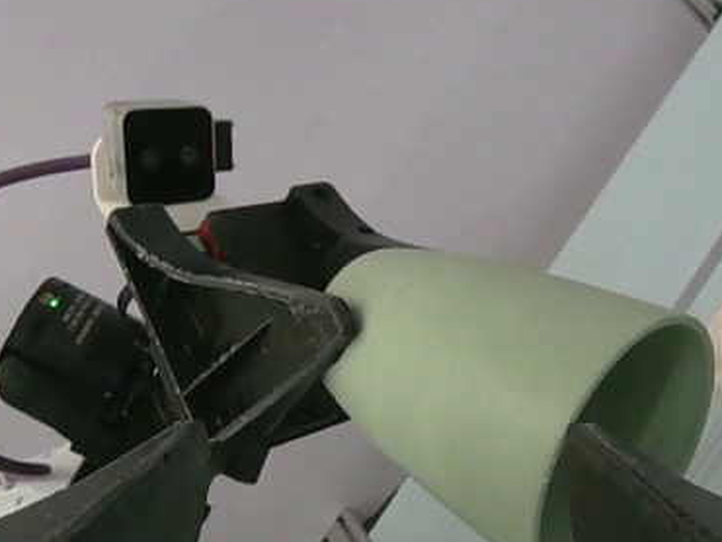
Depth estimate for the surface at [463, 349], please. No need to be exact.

7 inches.

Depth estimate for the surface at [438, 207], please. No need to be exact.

34 inches.

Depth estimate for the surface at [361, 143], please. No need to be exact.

33 inches.

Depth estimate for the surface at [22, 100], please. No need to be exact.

29 inches.

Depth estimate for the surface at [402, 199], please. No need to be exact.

34 inches.

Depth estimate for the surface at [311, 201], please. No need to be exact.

13 inches.

